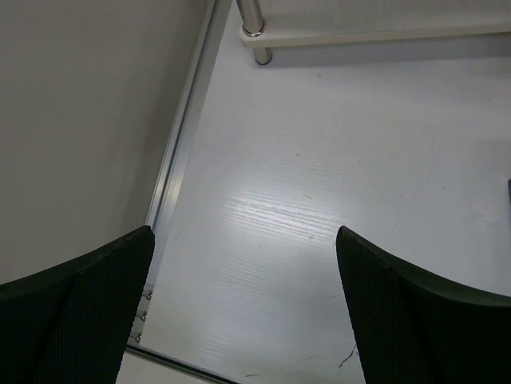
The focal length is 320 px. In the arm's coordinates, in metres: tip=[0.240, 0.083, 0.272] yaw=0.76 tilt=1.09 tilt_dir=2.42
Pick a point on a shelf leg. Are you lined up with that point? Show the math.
Shelf leg: at (254, 26)
Spot straight below the gripper: (286, 248)
Offset right in the image ≈ -0.030 m
Offset up in the image ≈ 0.264 m
Image right, in the arm's axes = (cos(yaw), sin(yaw)) = (cos(0.76), sin(0.76)) = (0.725, 0.689)
Image up, in the arm's axes = (-sin(yaw), cos(yaw)) = (-0.689, 0.725)
Move = offset right × image right + offset up × image up = -0.030 × (0.725, 0.689) + 0.264 × (-0.689, 0.725) = (-0.204, 0.171) m
Goal = tip + move = (0.240, 0.083) + (-0.204, 0.171) = (0.036, 0.254) m
Length of the move = √((-0.204)² + 0.171²) = 0.266 m
Lined up (within 0.02 m)? 0.266 ≥ 0.02, so no
